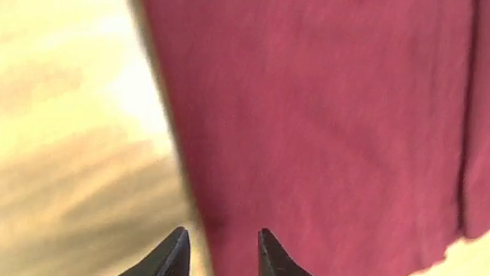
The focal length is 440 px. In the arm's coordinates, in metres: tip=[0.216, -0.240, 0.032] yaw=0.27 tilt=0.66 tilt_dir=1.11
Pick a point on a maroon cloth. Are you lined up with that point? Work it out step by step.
Maroon cloth: at (377, 68)
Going straight down, the gripper lands at: (200, 214)
Error right in the image: about 0.080 m
Error up in the image: about 0.048 m
Image right, in the arm's axes = (cos(yaw), sin(yaw)) = (cos(0.27), sin(0.27)) = (0.964, 0.267)
Image up, in the arm's axes = (-sin(yaw), cos(yaw)) = (-0.267, 0.964)
Move = error right * image right + error up * image up = 0.080 * (0.964, 0.267) + 0.048 * (-0.267, 0.964) = (0.064, 0.068) m
Goal = tip + move = (0.216, -0.240) + (0.064, 0.068) = (0.280, -0.172) m
Distance to move = sqrt(0.064^2 + 0.068^2) = 0.093 m
Lined up (within 0.02 m)? 0.093 >= 0.02, so no
